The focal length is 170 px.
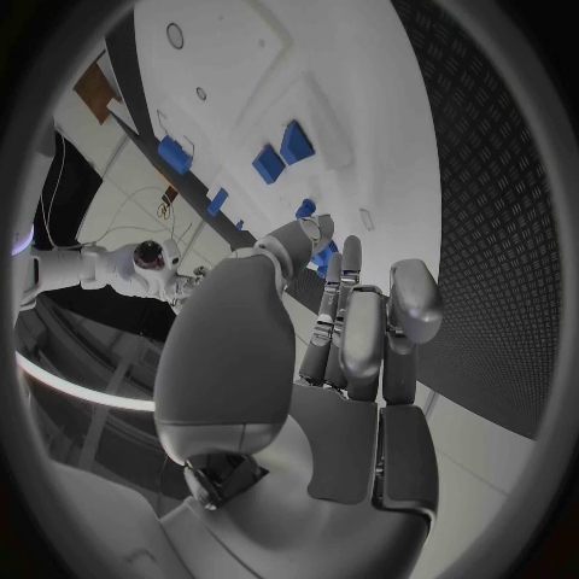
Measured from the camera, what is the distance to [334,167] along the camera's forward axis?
98 millimetres

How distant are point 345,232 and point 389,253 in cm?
4.8

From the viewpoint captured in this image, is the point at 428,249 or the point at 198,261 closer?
the point at 428,249

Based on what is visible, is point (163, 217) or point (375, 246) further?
point (163, 217)

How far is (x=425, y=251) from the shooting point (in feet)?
0.351

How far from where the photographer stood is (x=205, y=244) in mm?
1772

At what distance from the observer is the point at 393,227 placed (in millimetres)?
114

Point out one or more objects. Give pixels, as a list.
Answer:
- board (302, 62)

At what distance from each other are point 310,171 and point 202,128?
15.2cm

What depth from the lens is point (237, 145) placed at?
5.56 inches

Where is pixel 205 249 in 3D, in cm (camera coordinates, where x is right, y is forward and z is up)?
(-105.4, 179.9, 39.1)

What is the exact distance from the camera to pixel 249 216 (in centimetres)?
26.5

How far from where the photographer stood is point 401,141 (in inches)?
2.48

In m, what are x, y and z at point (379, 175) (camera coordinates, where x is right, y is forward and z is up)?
(0.057, 0.089, 0.060)

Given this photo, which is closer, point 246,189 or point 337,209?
point 337,209

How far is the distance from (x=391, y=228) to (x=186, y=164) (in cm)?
30.3

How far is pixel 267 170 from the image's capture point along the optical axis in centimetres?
11.6

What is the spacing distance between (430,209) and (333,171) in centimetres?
7.3
